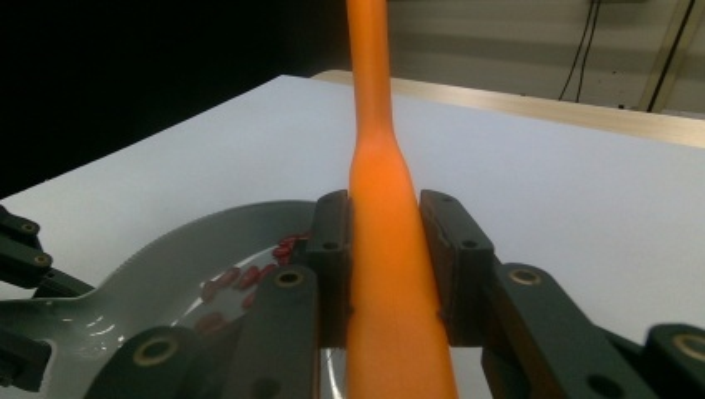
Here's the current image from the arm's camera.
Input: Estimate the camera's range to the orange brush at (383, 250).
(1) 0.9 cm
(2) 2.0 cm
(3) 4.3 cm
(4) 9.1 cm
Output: (4)
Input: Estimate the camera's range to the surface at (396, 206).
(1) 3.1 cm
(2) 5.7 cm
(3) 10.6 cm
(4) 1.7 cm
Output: (3)
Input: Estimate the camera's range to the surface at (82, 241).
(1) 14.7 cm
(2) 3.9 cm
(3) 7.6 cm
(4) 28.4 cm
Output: (4)
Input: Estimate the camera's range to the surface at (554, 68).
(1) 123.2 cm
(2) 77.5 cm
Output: (1)
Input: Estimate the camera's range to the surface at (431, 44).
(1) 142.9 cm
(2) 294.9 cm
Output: (1)
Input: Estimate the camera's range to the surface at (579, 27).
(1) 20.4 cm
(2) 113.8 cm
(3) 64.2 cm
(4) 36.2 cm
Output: (2)
